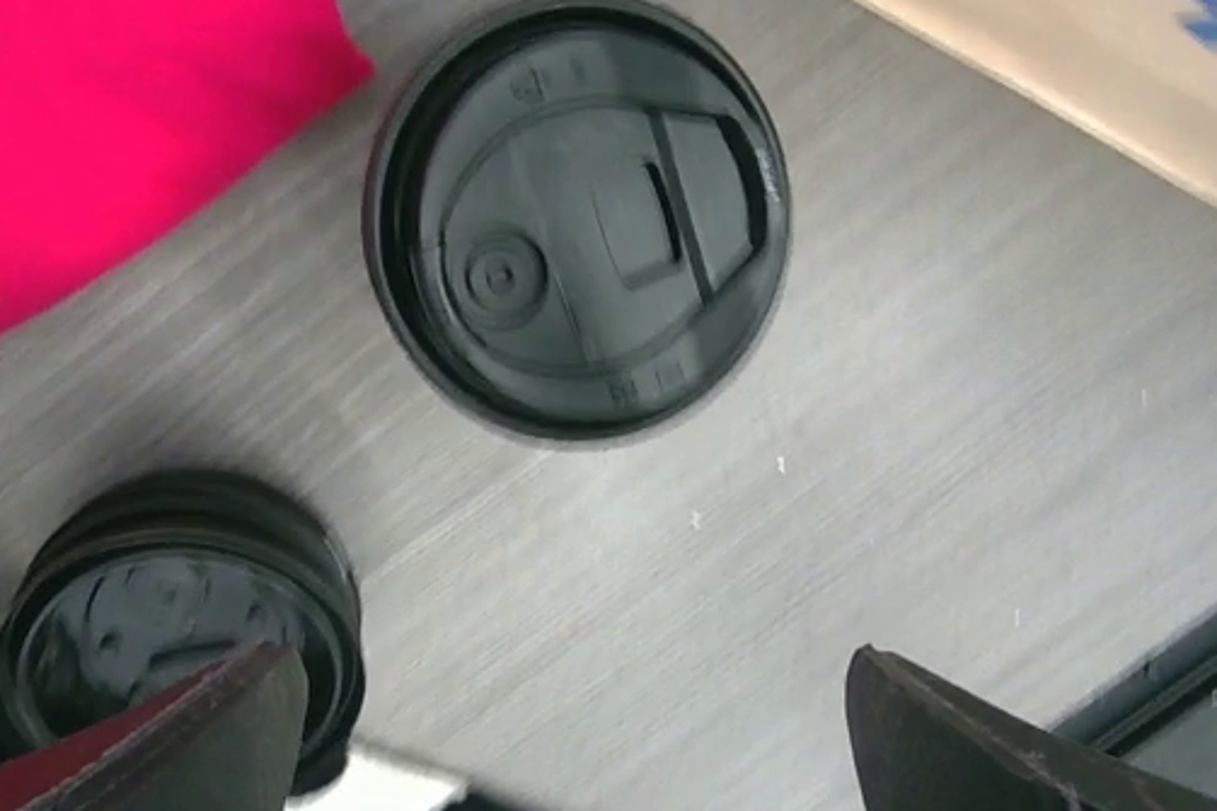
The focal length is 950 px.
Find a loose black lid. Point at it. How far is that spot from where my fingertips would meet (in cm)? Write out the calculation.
Where the fingertips would meet: pixel (573, 666), depth ≈ 14.9 cm
Loose black lid: pixel (177, 620), depth ≈ 24.7 cm
Ahead = object depth - fingertip depth = 24.7 - 14.9 = 9.8 cm
Right of the fingertips ≈ -10.6 cm
Down from the fingertips ≈ 0.0 cm
Total distance = sqrt(ahead^2 + right^2 + down^2) = sqrt(9.8^2 + (-10.6)^2 + 0.0^2) = 14.4 cm
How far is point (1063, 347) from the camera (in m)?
0.334
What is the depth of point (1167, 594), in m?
0.385
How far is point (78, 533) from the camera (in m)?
0.238
